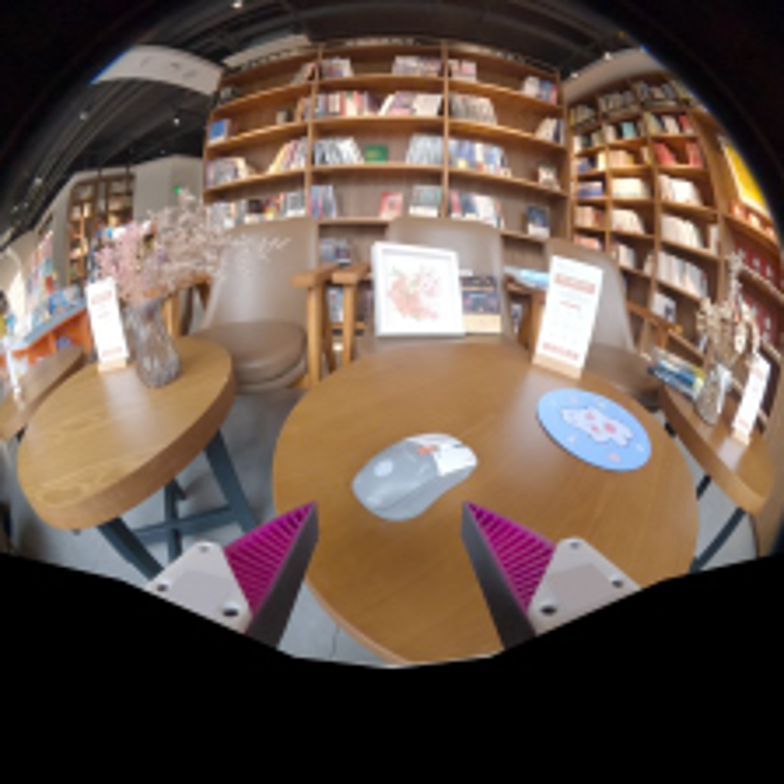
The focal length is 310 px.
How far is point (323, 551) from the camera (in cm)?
21.8
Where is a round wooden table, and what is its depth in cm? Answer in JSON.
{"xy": [369, 561], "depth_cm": 21.3}
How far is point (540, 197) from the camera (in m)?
1.737
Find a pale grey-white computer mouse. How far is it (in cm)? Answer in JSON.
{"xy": [414, 463], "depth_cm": 26.6}
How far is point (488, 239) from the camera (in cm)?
102.8
